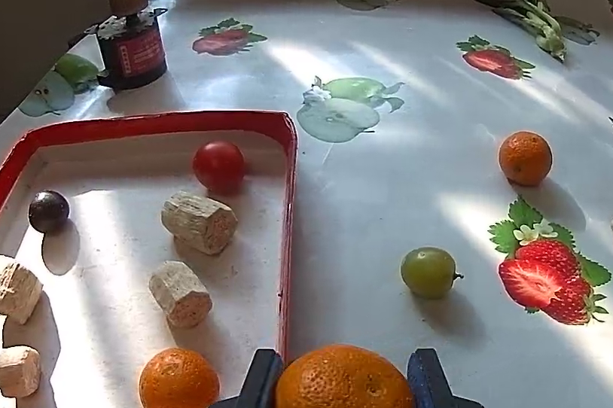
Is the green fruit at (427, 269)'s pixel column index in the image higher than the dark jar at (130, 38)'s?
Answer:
Yes.
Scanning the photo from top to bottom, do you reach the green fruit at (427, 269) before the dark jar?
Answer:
No.
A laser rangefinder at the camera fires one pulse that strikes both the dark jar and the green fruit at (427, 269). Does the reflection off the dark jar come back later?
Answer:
Yes.
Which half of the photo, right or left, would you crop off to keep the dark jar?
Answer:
Right.
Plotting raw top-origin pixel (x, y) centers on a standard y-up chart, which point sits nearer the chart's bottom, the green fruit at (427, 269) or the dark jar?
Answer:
The dark jar.
